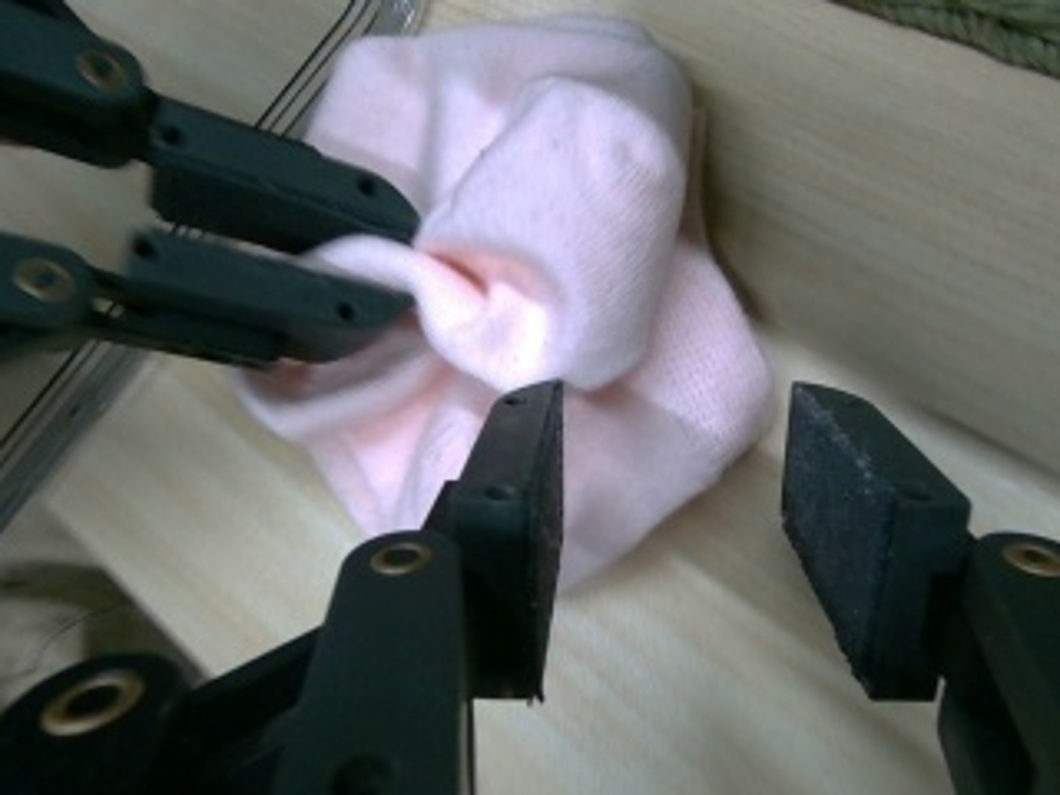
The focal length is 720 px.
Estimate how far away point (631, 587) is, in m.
0.127
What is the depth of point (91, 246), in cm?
17.9
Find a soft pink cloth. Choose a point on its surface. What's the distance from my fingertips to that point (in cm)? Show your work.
Where the fingertips would meet: pixel (671, 452), depth ≈ 11.2 cm
Soft pink cloth: pixel (515, 120), depth ≈ 9.6 cm
Ahead = object depth − fingertip depth = 9.6 − 11.2 = -1.6 cm
Right of the fingertips ≈ -2.2 cm
Down from the fingertips ≈ -4.5 cm
Straight-line distance = √(ahead² + right² + down²) = √((-1.6)² + (-2.2)² + (-4.5)²) = 5.3 cm
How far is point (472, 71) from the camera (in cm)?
12.7
